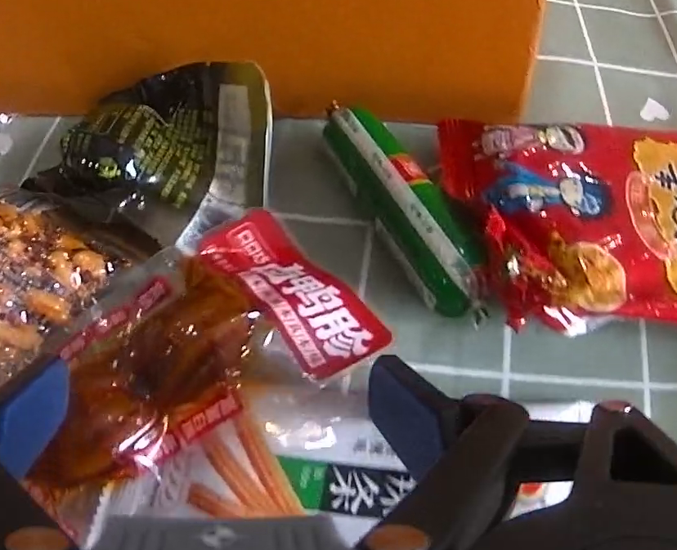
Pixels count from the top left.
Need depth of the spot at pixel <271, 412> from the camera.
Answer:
15.9 cm, roughly.
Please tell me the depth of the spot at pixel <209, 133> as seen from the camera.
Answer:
That's 20.1 cm.
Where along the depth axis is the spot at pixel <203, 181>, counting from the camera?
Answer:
That's 20.0 cm.
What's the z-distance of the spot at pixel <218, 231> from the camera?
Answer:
About 18.9 cm from the camera.
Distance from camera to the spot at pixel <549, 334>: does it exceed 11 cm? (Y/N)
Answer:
Y
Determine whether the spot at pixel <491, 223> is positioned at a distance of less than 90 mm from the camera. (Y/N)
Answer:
N
